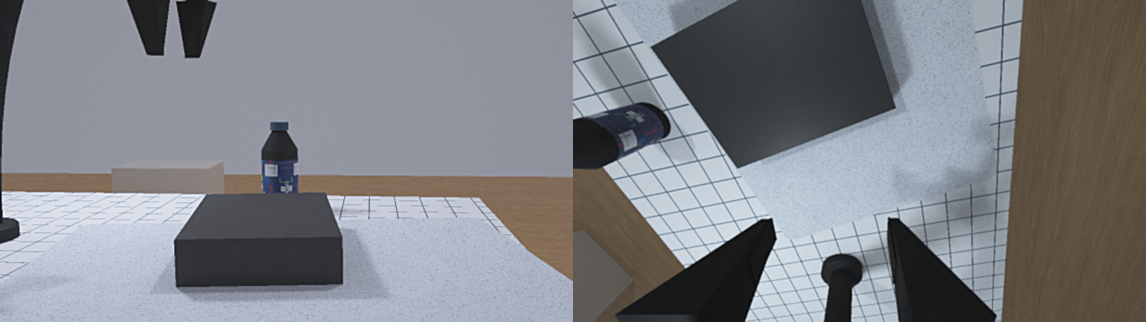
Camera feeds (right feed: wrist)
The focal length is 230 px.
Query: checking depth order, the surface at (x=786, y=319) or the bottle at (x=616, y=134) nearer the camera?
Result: Looks like the bottle at (x=616, y=134).
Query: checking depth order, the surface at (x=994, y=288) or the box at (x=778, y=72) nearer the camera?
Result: Looks like the box at (x=778, y=72).
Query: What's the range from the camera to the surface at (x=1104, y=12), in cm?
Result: The depth is 82.3cm.
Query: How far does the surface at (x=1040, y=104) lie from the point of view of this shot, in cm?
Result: 96.7cm, roughly.
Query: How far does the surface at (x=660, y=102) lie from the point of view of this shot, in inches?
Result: That's 13.9in.
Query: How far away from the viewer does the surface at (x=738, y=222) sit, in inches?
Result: That's 18.0in.
